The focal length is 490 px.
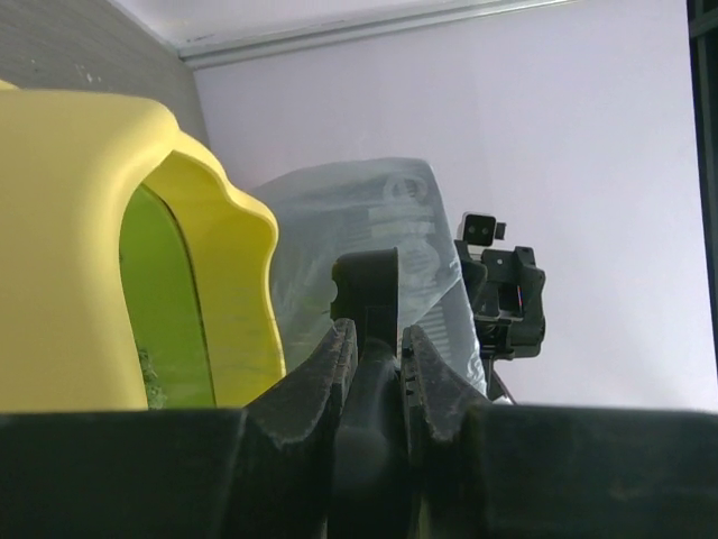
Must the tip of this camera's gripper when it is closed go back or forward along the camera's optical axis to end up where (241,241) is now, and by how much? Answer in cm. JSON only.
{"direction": "forward", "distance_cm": 22.9}

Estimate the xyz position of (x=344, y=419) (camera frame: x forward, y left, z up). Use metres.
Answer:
(0.085, 0.002, -0.026)

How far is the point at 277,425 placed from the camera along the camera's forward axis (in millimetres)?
71

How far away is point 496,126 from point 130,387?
0.884m

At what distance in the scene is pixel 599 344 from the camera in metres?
0.992

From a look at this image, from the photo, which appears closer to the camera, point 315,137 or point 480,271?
point 480,271

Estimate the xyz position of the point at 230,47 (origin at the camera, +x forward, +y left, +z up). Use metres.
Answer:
(0.848, 0.221, 0.383)

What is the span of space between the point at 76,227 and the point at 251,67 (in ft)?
2.648

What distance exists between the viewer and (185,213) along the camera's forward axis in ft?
1.222

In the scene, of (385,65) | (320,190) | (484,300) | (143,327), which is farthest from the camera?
(385,65)

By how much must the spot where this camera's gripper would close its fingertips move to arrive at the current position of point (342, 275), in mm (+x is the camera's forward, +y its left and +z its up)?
(43, 11, 16)

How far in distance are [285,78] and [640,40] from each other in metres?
0.675

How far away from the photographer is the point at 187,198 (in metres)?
0.342

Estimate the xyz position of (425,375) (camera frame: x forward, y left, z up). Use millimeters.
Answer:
(96, -13, -21)

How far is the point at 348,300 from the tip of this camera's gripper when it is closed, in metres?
0.040

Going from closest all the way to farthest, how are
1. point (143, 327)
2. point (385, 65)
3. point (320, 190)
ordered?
point (143, 327) < point (320, 190) < point (385, 65)

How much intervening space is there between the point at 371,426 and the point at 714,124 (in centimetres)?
308.2

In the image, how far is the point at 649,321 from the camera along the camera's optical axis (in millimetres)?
989

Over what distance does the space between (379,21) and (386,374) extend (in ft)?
2.884

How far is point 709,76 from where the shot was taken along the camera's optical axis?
7.613 ft

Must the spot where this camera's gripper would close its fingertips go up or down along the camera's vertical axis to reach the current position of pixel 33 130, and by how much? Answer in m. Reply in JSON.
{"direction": "up", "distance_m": 0.064}

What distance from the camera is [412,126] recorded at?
90.3 centimetres

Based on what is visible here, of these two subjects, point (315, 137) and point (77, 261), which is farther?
point (315, 137)

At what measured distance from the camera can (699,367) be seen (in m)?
1.012

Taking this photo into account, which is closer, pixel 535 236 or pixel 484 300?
pixel 484 300

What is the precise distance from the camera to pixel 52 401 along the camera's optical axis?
0.471 feet

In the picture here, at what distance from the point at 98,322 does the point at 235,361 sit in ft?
0.815
